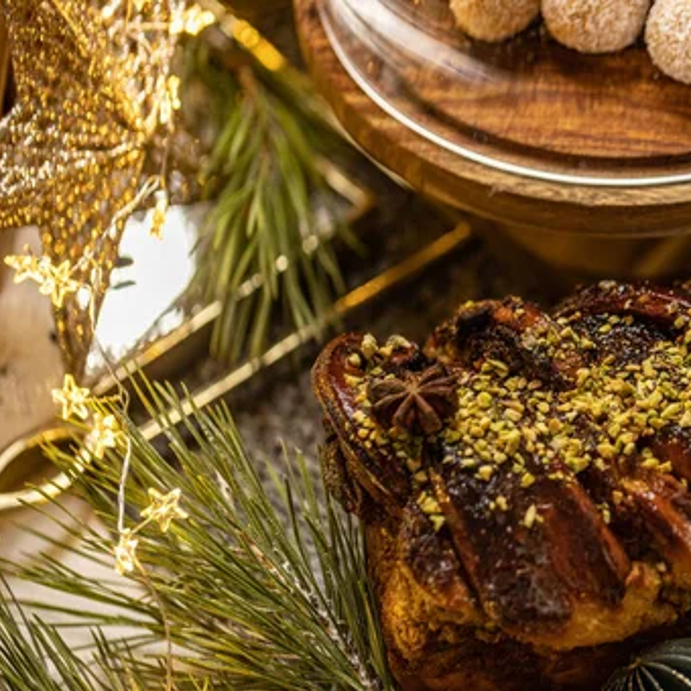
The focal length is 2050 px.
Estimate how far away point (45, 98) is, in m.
0.732
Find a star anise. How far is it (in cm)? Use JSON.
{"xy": [415, 399], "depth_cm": 66.9}
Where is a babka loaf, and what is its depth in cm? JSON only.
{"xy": [624, 472], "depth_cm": 67.3}
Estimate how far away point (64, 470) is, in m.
0.716
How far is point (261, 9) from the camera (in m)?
0.924
